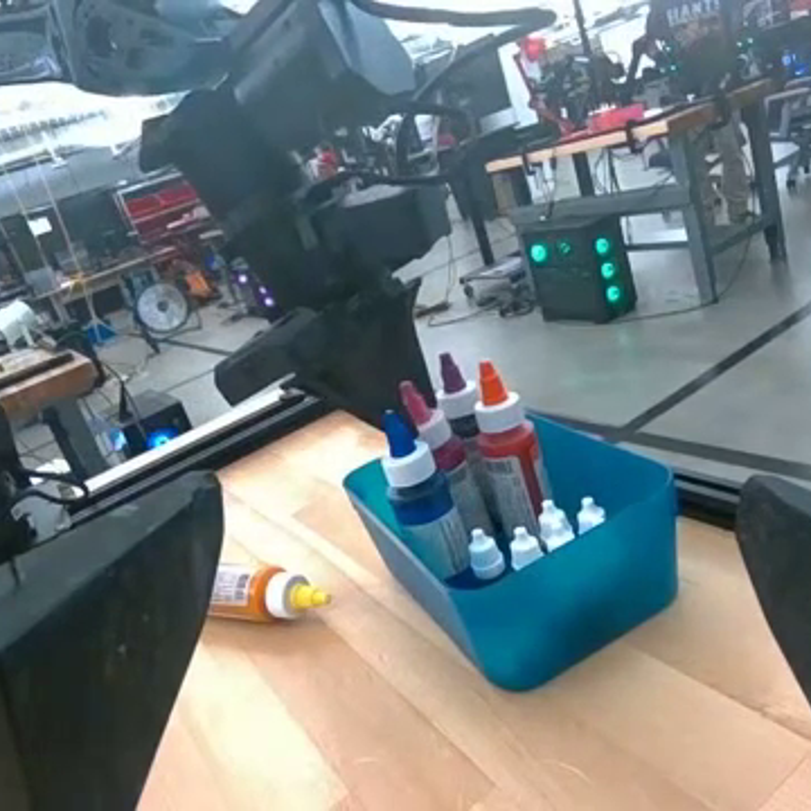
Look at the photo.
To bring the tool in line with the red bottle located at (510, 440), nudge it right.
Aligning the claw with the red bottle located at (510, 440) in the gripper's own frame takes 4.1 centimeters right and 9.7 centimeters down.
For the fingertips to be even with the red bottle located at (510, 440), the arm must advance 26.3 centimeters.
